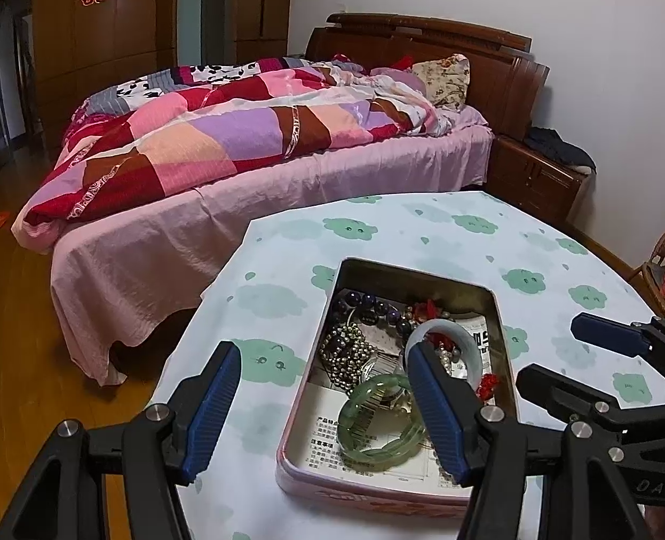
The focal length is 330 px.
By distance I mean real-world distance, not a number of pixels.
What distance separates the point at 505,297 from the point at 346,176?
0.73 m

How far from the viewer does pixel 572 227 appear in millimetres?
1507

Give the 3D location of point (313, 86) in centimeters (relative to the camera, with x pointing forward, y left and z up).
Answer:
(121.2, 7.7, 76.1)

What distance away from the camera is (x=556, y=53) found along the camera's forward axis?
1.19 m

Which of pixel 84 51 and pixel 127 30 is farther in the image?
pixel 127 30

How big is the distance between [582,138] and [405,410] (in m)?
1.91

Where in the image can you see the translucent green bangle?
(381, 423)

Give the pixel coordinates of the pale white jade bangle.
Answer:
(448,348)

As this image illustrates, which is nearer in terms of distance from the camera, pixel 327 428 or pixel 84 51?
pixel 327 428

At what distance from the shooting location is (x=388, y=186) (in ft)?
3.65

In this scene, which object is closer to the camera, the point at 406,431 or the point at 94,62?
the point at 406,431

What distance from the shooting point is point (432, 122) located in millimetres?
1247

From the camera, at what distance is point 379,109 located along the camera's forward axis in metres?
1.21

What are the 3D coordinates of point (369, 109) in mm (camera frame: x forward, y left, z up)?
(1165, -146, 625)

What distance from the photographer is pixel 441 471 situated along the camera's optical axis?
0.606ft

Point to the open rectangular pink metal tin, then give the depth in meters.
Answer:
[373, 492], 0.137 meters

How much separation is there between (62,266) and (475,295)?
0.78 m

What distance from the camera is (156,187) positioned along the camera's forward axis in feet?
2.23

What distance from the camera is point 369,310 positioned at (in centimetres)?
29.5

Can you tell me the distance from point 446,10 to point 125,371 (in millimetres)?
2560
